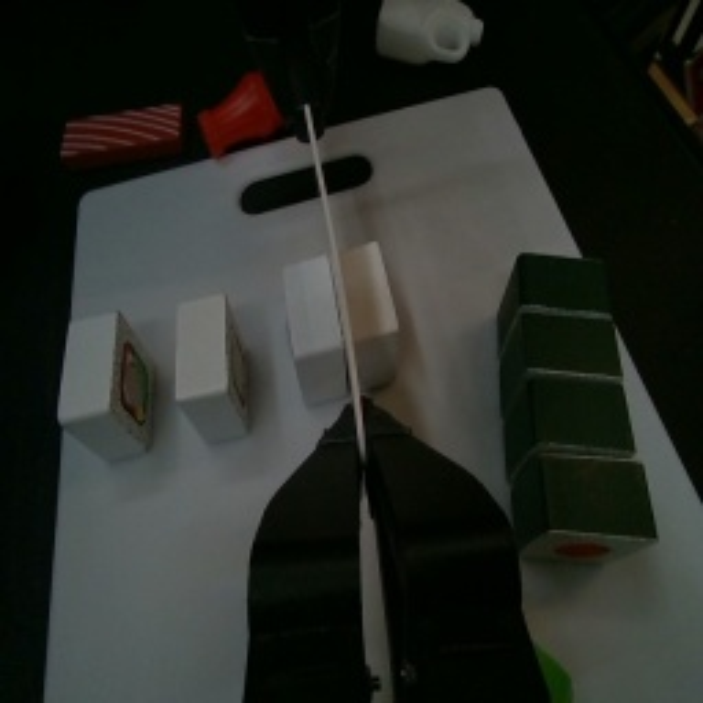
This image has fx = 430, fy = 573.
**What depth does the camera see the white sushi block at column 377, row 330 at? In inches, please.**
Approximately 7 in.

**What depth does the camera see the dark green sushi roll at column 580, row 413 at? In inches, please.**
Approximately 6 in.

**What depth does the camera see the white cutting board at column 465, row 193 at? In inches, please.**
Approximately 10 in.

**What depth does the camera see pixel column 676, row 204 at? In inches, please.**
Approximately 9 in.

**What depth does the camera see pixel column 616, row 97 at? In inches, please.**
Approximately 10 in.

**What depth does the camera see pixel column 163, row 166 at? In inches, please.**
Approximately 10 in.

